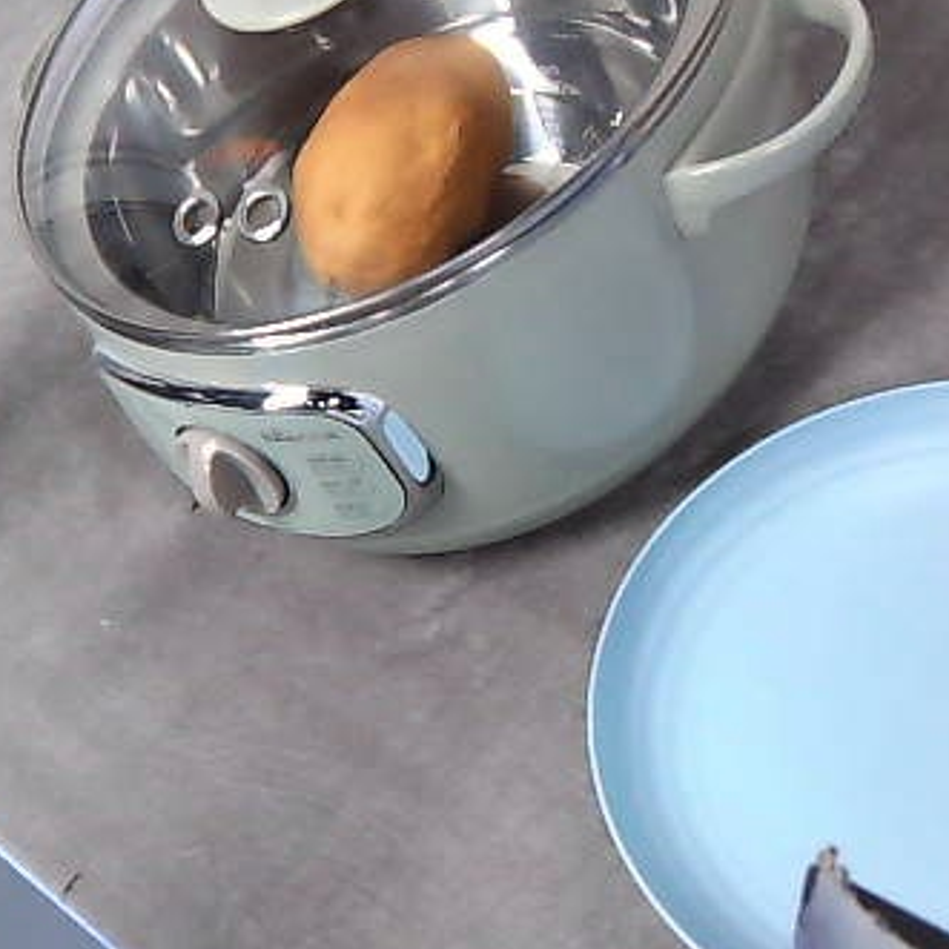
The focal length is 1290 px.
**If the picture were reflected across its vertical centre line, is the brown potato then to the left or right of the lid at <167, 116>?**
Left

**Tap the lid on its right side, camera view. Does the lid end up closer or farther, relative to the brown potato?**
Farther

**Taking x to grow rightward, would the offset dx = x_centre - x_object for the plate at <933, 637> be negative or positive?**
Negative

